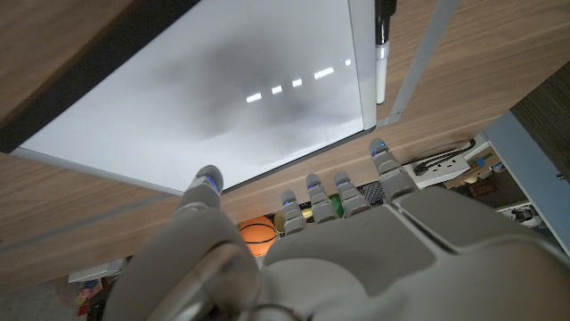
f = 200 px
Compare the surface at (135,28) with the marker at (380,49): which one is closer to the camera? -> The surface at (135,28) is nearer.
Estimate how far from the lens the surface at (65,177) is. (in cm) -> Estimated at 20.8 cm.
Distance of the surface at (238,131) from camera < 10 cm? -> nope
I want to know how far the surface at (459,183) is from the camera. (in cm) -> Looks like 143.2 cm.
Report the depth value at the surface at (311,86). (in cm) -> It's about 16.6 cm away.
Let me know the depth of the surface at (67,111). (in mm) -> 135 mm from the camera.
